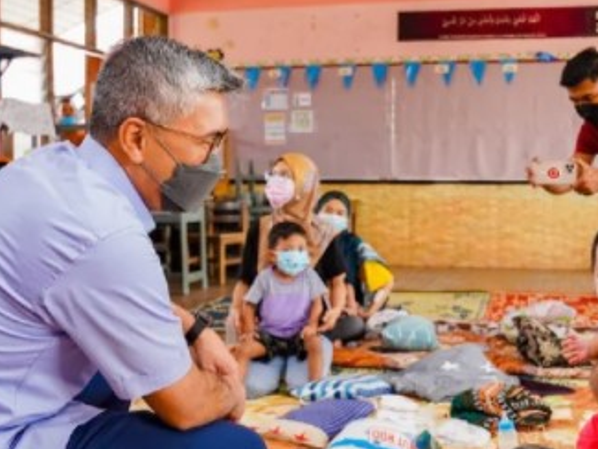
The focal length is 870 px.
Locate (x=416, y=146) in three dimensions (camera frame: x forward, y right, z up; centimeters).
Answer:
(948, 129, 86)

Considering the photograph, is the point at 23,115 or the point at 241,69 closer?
the point at 23,115

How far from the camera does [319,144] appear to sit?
975 cm

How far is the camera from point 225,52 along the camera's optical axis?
10022 millimetres

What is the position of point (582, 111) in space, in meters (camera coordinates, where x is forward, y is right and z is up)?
(3.74, 1.24, 0.50)

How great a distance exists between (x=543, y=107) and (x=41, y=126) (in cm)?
525

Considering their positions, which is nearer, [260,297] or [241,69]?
[260,297]

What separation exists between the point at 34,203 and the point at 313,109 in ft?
27.3

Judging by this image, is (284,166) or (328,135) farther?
(328,135)

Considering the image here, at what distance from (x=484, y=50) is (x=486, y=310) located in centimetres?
394

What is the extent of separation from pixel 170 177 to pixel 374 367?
2680 mm

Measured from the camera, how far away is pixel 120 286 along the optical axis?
1.48 m

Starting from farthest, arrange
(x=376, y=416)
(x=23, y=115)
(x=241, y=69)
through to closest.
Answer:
(x=241, y=69), (x=23, y=115), (x=376, y=416)

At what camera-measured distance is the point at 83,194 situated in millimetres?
1520

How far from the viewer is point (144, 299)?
1495 millimetres

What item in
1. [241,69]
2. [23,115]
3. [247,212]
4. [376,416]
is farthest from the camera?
[241,69]

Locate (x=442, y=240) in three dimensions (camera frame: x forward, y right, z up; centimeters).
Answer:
(940, 157, -17)

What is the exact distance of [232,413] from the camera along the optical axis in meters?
1.77

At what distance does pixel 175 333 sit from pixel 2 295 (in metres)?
0.29

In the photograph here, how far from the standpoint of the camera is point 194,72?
5.60 ft

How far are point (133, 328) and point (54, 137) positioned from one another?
5682 millimetres

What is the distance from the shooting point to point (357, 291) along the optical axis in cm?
493

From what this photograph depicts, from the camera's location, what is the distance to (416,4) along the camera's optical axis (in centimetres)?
933
